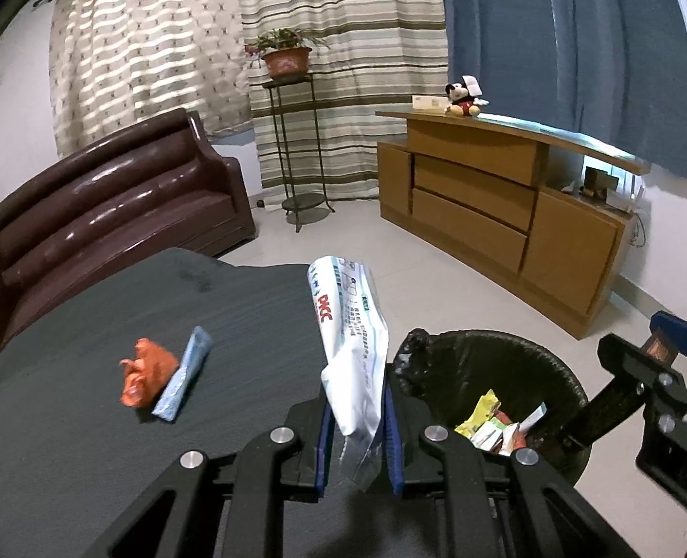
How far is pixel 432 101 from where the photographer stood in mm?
1145

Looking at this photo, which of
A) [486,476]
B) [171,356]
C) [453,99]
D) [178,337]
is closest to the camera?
[486,476]

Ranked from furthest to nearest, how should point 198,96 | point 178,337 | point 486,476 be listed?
point 198,96 → point 178,337 → point 486,476

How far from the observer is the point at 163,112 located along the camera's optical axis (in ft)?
4.859

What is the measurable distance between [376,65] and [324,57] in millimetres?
331

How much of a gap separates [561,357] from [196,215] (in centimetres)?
171.2

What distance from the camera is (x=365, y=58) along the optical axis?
1422 millimetres

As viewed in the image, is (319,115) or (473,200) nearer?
(473,200)

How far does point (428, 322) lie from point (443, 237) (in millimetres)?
510

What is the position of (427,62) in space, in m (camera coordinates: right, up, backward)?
(0.468, 1.293, -1.371)

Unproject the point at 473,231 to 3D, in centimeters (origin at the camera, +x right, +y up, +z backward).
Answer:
(53.6, 20.4, -115.4)

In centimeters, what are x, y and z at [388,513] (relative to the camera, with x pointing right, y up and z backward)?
(2.1, -11.8, -11.6)

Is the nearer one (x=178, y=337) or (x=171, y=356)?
(x=171, y=356)

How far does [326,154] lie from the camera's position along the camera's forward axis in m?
1.779

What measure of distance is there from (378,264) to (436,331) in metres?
0.467

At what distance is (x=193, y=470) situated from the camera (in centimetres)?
5.7

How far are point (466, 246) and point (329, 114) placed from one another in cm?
117.7

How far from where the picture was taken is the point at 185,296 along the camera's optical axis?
32.0cm

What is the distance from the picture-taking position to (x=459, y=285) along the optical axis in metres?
1.143

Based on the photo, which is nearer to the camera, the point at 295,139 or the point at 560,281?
the point at 560,281

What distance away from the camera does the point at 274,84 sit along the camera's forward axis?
53.24 inches

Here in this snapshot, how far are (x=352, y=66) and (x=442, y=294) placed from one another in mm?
1436

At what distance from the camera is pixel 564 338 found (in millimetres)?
820
